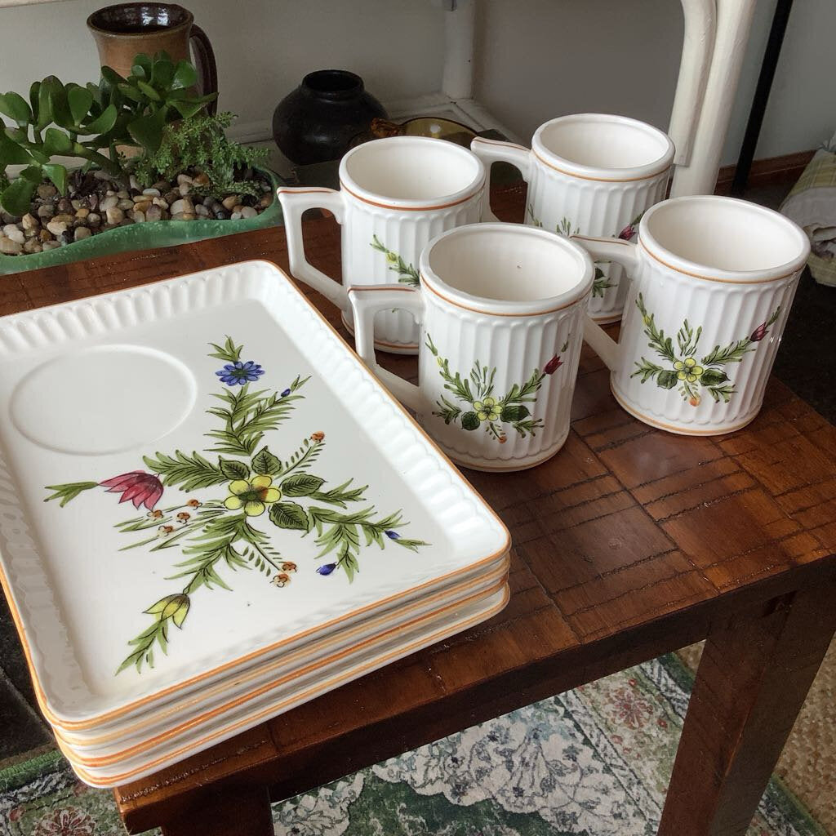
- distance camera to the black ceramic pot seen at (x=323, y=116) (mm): 1087
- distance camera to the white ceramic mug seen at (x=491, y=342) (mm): 590
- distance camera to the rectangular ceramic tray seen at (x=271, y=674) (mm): 516
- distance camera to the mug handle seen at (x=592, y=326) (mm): 655
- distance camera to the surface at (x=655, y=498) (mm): 622
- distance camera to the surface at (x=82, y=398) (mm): 623
